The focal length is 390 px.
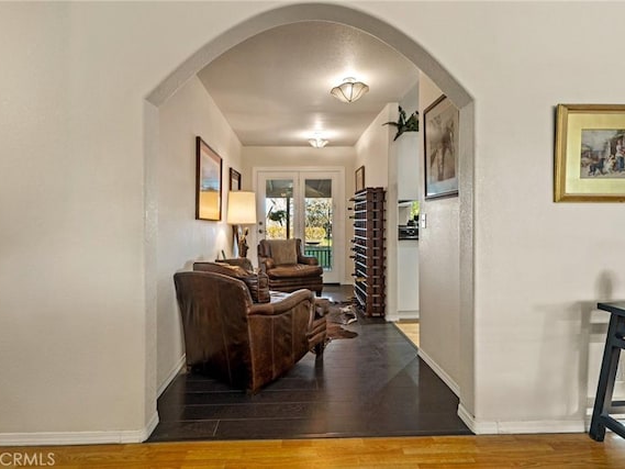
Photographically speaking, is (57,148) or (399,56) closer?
(57,148)

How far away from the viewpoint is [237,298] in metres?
2.45

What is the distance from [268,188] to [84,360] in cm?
541

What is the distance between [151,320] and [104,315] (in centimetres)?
23

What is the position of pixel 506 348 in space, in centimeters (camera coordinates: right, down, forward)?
(105, 62, 213)

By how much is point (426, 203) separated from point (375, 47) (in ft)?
4.28

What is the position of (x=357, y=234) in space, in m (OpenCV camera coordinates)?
(0.62, 0.00, 5.35)

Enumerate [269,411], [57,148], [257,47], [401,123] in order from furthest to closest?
[401,123], [257,47], [269,411], [57,148]

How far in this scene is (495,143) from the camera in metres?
2.11

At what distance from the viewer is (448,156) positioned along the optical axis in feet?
9.21

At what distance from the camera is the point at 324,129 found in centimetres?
574

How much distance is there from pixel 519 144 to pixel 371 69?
5.88 feet

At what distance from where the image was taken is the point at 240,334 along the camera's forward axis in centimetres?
247

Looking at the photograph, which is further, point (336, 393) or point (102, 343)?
point (336, 393)

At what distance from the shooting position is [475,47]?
6.87 ft

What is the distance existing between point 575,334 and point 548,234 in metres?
0.56

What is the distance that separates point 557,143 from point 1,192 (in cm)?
291

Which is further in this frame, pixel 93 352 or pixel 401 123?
pixel 401 123

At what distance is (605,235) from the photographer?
215 centimetres

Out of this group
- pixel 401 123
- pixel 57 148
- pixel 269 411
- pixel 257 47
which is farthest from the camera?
pixel 401 123

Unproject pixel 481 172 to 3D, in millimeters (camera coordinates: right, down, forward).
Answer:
(907, -331, 2104)

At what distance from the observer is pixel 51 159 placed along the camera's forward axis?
1936 millimetres

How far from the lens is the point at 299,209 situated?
7.14m
